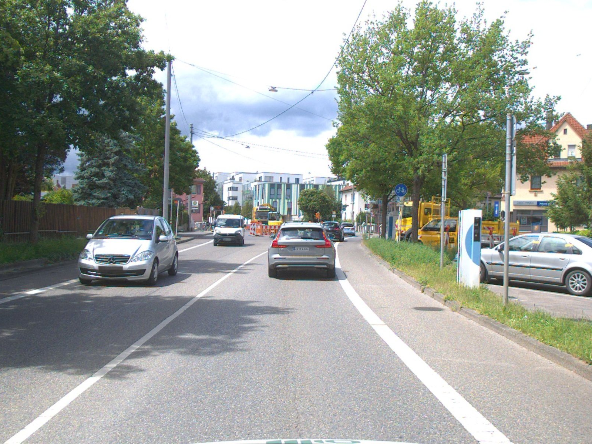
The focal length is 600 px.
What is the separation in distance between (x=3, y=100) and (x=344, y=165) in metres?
28.2

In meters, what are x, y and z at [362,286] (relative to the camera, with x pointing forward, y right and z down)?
(14.46, 1.60, 1.47)

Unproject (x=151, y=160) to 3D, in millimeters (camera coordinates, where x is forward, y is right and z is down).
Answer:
(48752, -11830, -4834)

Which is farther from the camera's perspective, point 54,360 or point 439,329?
point 439,329

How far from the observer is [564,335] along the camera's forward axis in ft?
24.8

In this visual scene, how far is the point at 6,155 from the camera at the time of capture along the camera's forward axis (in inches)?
866

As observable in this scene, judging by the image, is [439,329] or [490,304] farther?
[490,304]

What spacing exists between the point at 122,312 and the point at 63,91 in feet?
29.5

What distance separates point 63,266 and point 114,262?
4.79 m

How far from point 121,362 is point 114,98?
13961 mm

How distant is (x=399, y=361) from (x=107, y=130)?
1558cm

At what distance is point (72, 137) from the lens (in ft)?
59.3

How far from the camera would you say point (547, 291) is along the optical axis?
593 inches

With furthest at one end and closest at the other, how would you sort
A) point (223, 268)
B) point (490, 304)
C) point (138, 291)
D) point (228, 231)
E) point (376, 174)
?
point (376, 174)
point (228, 231)
point (223, 268)
point (138, 291)
point (490, 304)

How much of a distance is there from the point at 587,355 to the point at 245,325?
4.54 m

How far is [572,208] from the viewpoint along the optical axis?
37906mm

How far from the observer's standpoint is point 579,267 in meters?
15.0

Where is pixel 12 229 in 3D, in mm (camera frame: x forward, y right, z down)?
(24153, -11567, 287)

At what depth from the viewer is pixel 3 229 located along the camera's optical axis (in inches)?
927

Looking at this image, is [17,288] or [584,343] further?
[17,288]

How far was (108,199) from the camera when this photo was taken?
42.2m

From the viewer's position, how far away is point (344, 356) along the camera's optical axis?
22.6 feet

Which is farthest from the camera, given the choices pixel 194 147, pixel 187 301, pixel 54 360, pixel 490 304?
pixel 194 147
